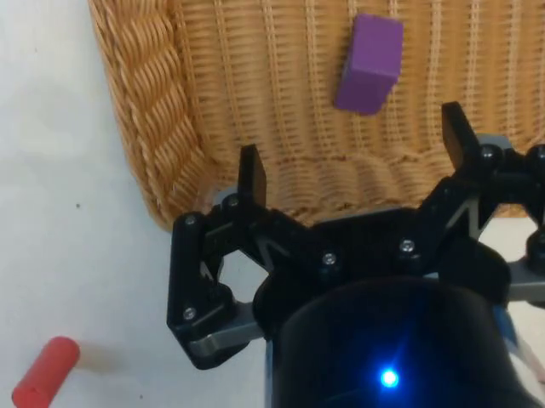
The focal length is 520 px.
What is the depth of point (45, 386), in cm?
38.5
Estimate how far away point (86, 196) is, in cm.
38.1
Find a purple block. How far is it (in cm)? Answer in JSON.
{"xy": [369, 64], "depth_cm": 30.1}
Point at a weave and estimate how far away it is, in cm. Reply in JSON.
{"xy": [154, 111], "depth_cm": 30.4}
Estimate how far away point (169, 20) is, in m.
0.314
